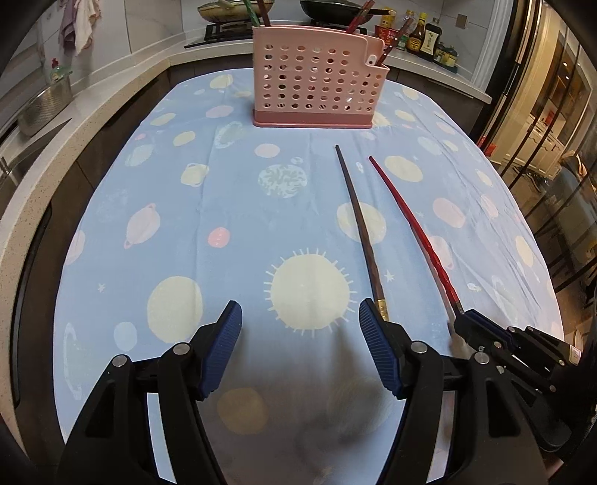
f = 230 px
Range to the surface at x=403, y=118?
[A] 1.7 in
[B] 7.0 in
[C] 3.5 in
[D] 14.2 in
D

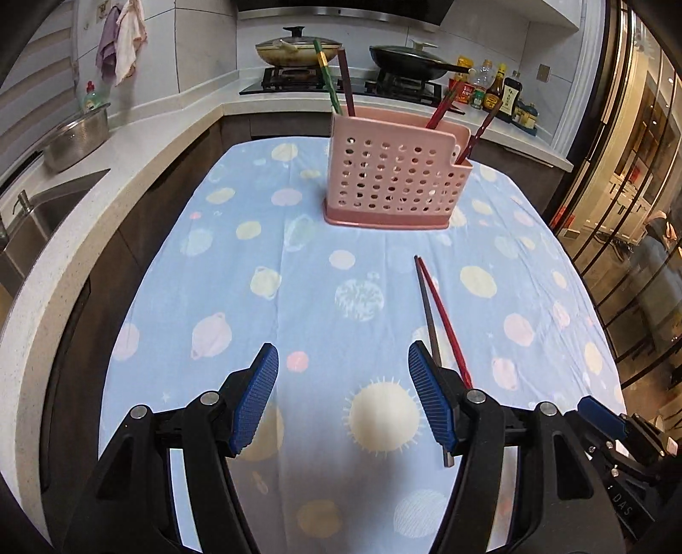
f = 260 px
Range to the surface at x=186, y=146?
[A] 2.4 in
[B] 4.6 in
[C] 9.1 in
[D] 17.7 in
D

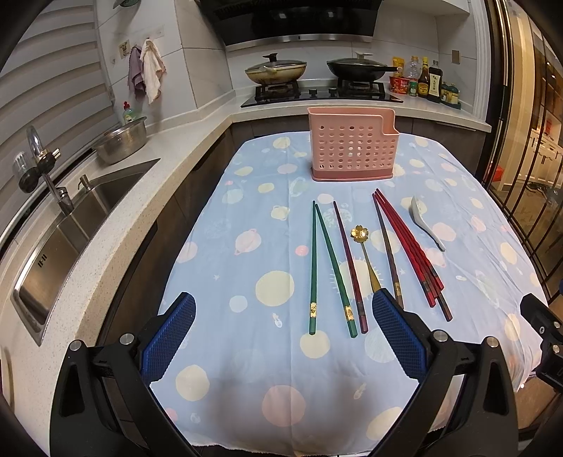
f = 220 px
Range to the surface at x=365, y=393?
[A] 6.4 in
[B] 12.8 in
A

